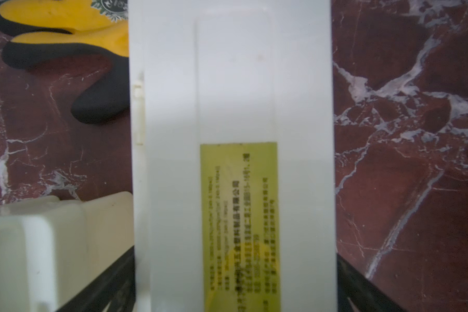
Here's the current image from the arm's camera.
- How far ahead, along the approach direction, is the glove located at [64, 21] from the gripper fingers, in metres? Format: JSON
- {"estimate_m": 0.114}
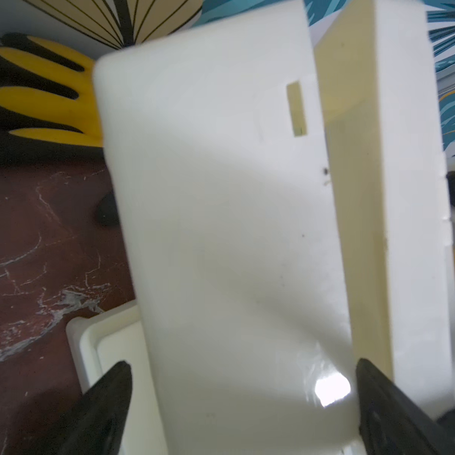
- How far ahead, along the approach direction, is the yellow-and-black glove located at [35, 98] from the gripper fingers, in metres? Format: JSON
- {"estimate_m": 0.140}
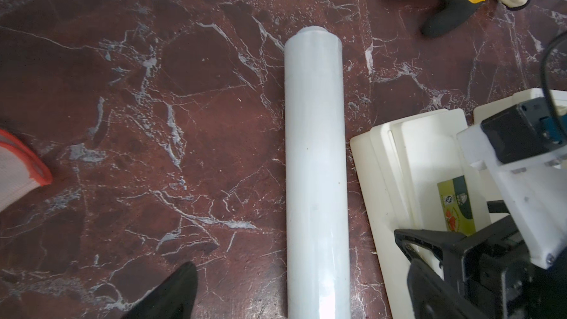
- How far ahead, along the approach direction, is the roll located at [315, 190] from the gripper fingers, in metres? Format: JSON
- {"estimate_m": 0.106}
